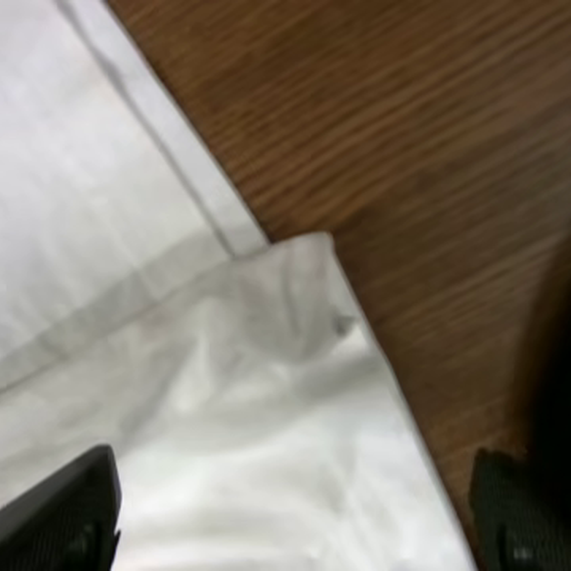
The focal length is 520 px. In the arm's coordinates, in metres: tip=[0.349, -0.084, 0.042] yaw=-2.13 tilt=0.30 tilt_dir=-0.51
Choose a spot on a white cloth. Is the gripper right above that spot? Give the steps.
White cloth: pixel (27, 214)
Where the gripper would land: (309, 382)
Gap right in the picture ≈ -0.079 m
Gap up in the picture ≈ 0.047 m
Picture right, in the arm's axes = (cos(yaw), sin(yaw)) = (cos(-2.13), sin(-2.13)) = (-0.531, -0.848)
Picture up, in the arm's axes = (-sin(yaw), cos(yaw)) = (0.848, -0.531)
Move = gap right · picture right + gap up · picture up = -0.079 · (-0.531, -0.848) + 0.047 · (0.848, -0.531) = (0.082, 0.042) m
Target = tip + move = (0.349, -0.084) + (0.082, 0.042) = (0.431, -0.042) m
Length of the move = √(0.082² + 0.042²) = 0.092 m
Lined up (within 0.02 m)? 0.092 ≥ 0.02, so no
